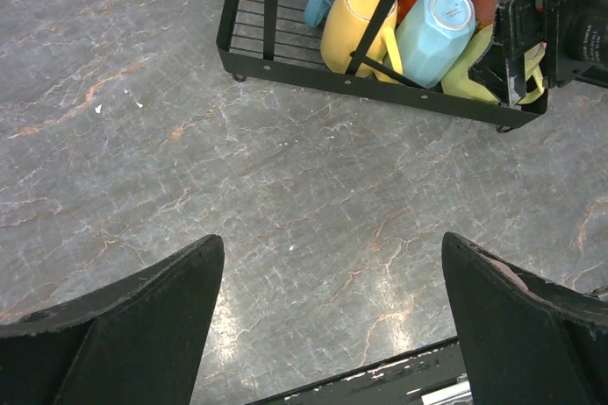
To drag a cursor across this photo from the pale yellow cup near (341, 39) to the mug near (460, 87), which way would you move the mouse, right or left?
right
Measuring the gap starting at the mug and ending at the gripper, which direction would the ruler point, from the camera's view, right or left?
left
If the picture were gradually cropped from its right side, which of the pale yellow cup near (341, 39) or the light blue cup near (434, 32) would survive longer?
the pale yellow cup
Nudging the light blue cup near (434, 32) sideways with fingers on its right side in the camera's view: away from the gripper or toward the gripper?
toward the gripper
